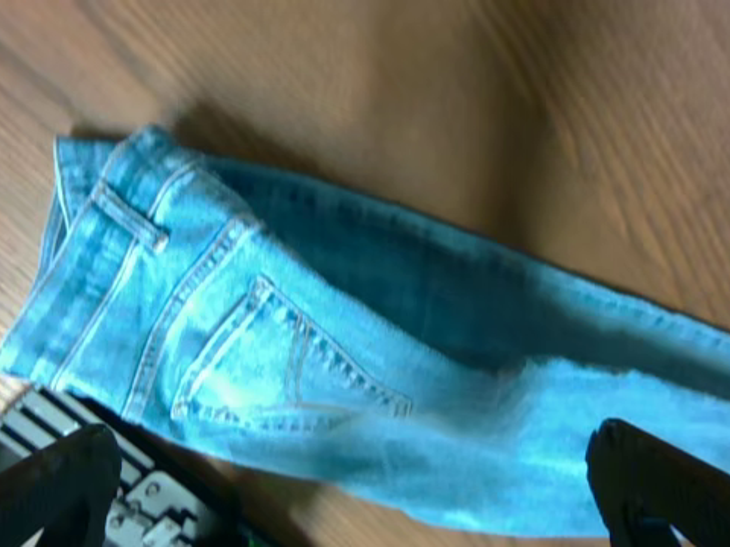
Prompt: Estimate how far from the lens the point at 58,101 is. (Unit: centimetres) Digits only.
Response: 32.0

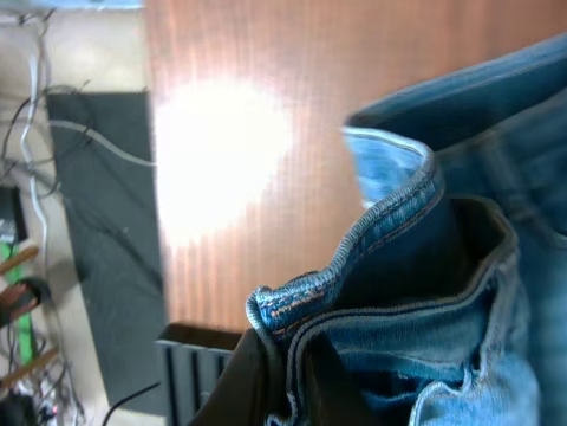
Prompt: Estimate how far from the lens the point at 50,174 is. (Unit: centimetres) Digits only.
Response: 127.9

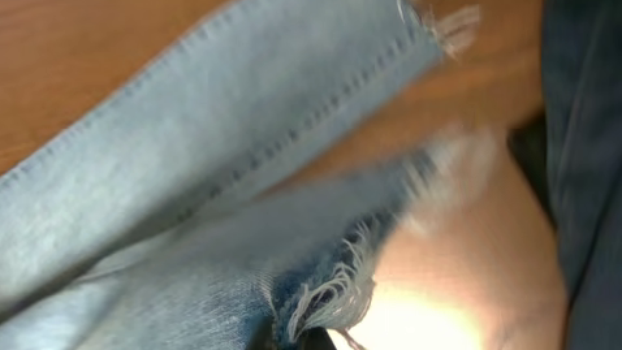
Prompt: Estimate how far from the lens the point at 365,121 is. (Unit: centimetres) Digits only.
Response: 35.4

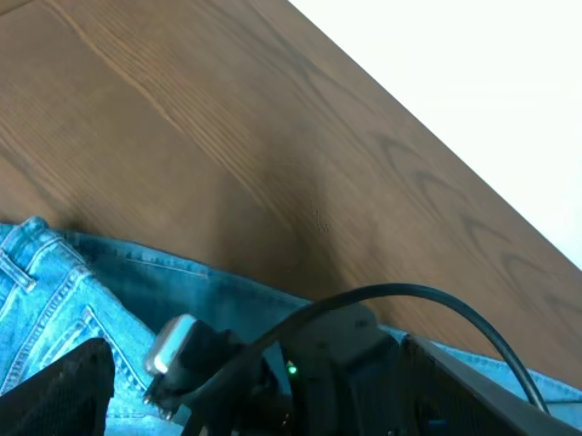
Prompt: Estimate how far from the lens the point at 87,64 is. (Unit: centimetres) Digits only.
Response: 53.1

